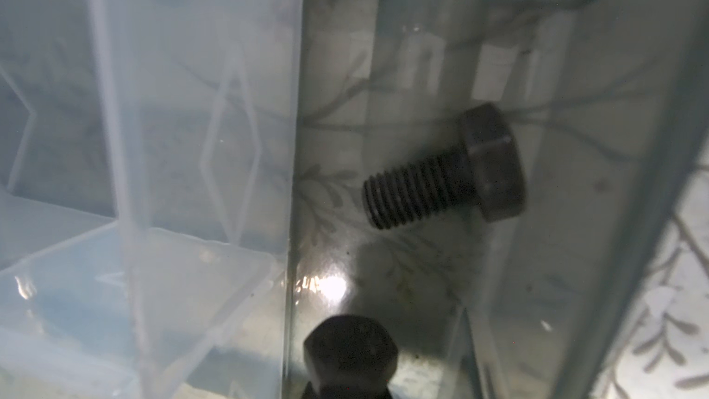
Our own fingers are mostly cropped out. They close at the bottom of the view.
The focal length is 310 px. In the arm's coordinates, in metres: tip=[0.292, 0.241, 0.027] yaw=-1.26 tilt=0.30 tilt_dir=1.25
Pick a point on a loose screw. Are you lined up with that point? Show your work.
Loose screw: pixel (448, 173)
Where the gripper would land: (344, 396)
Error right in the picture ≈ 0.024 m
Error up in the picture ≈ 0.065 m
Picture right, in the arm's axes = (cos(yaw), sin(yaw)) = (cos(-1.26), sin(-1.26)) = (0.306, -0.952)
Picture up, in the arm's axes = (-sin(yaw), cos(yaw)) = (0.952, 0.306)
Move = error right · picture right + error up · picture up = 0.024 · (0.306, -0.952) + 0.065 · (0.952, 0.306) = (0.069, -0.003) m
New position = tip + move = (0.292, 0.241) + (0.069, -0.003) = (0.361, 0.238) m
Length of the move = √(0.069² + (-0.003)²) = 0.069 m
Lined up (within 0.02 m)? 0.069 ≥ 0.02, so no
